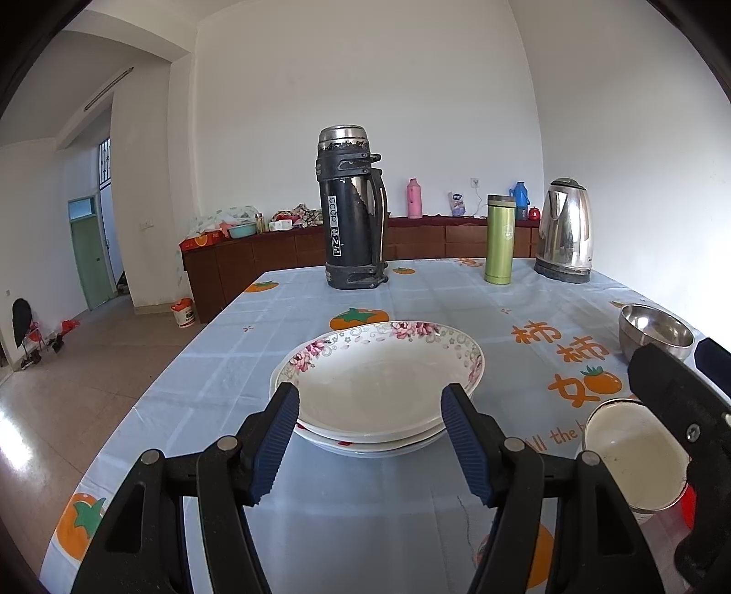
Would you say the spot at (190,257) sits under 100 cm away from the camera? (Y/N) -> N
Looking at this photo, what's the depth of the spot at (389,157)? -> 225.7 cm
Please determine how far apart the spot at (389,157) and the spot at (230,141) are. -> 161.9 cm
